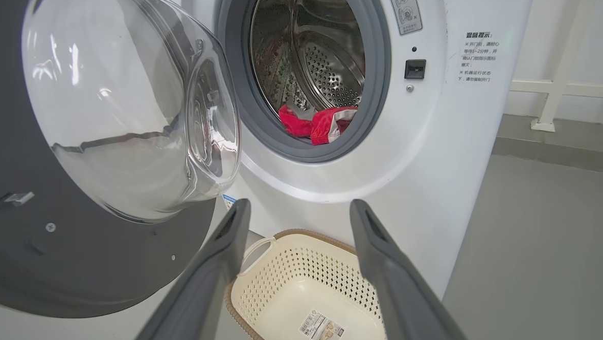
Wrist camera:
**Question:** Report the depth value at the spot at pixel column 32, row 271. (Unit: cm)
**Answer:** ~16.1 cm

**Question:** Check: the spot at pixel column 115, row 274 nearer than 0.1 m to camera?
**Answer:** No

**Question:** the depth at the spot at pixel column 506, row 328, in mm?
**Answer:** ~468 mm

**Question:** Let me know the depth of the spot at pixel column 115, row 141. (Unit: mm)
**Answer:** ~228 mm

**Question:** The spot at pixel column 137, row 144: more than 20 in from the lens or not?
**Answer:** No

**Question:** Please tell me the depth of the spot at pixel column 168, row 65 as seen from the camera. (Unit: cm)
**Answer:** ~28.3 cm

